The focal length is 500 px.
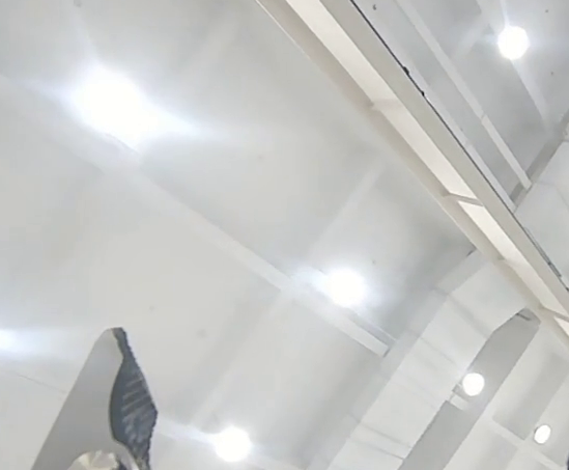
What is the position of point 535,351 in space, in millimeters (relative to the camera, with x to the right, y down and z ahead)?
(2720, 1219, 4924)

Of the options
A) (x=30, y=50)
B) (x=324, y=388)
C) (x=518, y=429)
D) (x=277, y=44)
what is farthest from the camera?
(x=518, y=429)

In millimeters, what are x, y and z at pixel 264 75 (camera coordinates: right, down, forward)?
(-101, -1122, 3716)

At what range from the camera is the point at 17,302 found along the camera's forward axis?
129.30 inches

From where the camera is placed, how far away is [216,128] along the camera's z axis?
143.03 inches

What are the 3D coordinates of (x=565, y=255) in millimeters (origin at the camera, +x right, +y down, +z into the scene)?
(2865, 184, 4710)

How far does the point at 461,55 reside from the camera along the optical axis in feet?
14.27

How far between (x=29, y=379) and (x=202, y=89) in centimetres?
226.0

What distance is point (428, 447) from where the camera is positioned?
4531mm

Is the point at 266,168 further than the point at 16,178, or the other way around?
the point at 266,168

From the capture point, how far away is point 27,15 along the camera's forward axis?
3.17 meters

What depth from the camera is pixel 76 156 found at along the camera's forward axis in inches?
130.55

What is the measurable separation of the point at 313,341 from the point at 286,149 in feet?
5.16

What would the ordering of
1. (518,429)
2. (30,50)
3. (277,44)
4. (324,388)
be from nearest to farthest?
(30,50)
(277,44)
(324,388)
(518,429)

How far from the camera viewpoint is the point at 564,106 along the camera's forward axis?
4.99 m

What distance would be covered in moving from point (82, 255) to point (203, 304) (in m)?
0.89

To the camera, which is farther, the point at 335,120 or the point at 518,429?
the point at 518,429

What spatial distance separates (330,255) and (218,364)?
4.094 ft

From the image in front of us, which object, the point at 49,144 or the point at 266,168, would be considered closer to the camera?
the point at 49,144

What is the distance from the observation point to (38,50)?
10.521 feet

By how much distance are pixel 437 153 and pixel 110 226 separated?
7.686 feet

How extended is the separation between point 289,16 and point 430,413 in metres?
3.48

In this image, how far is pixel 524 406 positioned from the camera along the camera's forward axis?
16.474 feet
